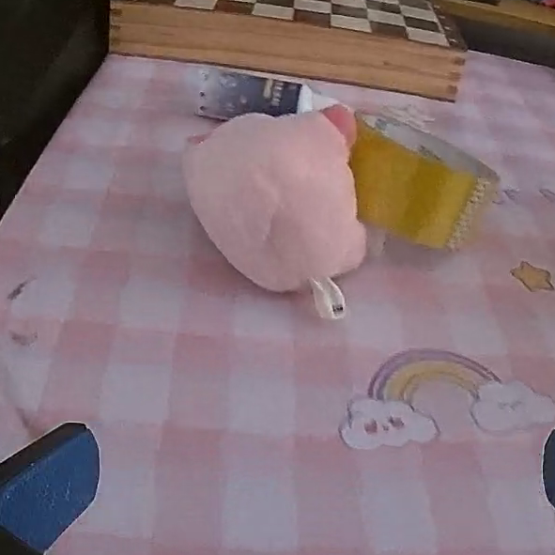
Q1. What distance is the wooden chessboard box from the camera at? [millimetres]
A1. 506

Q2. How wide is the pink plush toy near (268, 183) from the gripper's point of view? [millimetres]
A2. 74

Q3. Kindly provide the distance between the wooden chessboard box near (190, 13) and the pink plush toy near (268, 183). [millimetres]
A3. 274

